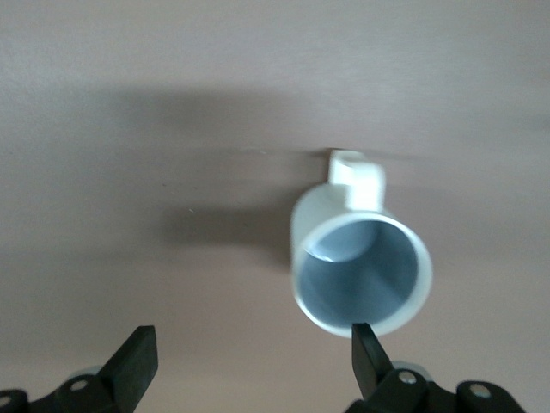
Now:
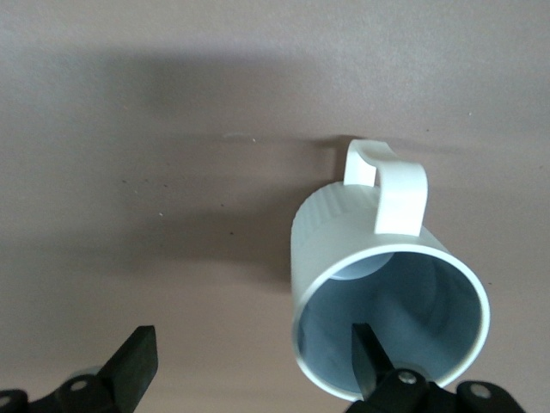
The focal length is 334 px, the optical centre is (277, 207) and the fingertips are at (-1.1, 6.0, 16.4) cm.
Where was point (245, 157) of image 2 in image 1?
[255, 165]
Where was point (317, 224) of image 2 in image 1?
[311, 209]
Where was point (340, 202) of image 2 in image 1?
[326, 195]
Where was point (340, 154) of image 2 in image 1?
[327, 161]
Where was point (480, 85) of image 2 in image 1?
[431, 111]
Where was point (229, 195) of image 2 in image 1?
[243, 195]
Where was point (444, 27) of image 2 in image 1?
[401, 70]
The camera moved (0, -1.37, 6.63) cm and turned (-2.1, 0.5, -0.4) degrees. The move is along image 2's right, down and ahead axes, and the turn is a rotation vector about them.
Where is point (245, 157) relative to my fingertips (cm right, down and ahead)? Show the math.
In image 1: (255, 165)
Lens distortion: small
Without the rotation = (255, 165) rotated by (2.1, -0.5, 0.4) degrees = (252, 152)
Shift in x = 252 - 245 = 7 px, too small to triangulate
Depth ≈ 21.2 cm
Right of the camera = (x - centre x) × depth / focal length = (245 - 277) × 21.2 / 334 = -2.0 cm
Down from the camera = (y - centre y) × depth / focal length = (157 - 207) × 21.2 / 334 = -3.2 cm
From the fingertips = (right, down, depth) - fingertips = (-2.0, -3.2, 21.2) - (-1.1, 6.0, 16.4) = (-0.9, -9.2, 4.8) cm
Is that point where the fingertips would close? no
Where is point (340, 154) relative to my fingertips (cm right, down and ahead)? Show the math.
In image 1: (327, 161)
Lens distortion: small, but the shift is too small to rely on once the turn is undone
Depth ≈ 21.0 cm
Right of the camera = (x - centre x) × depth / focal length = (340 - 277) × 21.0 / 334 = 4.0 cm
Down from the camera = (y - centre y) × depth / focal length = (154 - 207) × 21.0 / 334 = -3.3 cm
From the fingertips = (right, down, depth) - fingertips = (4.0, -3.3, 21.0) - (-1.1, 6.0, 16.4) = (5.1, -9.3, 4.6) cm
Is that point where the fingertips would close? no
